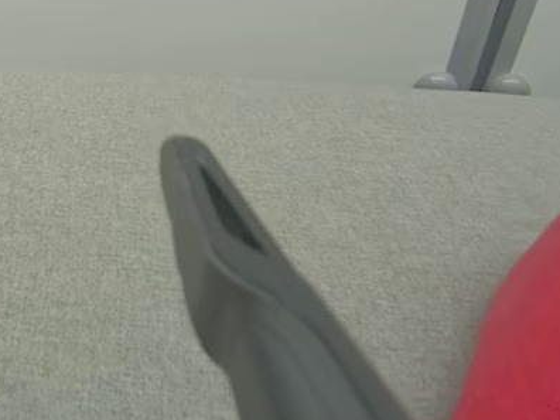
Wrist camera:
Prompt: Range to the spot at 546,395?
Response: The distance from the camera to the spot at 546,395 is 222 millimetres.

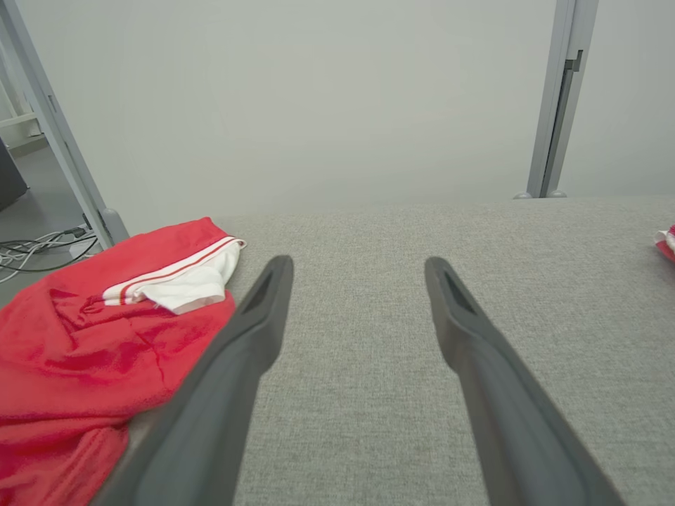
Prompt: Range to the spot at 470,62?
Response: The distance from the camera to the spot at 470,62 is 557 millimetres.

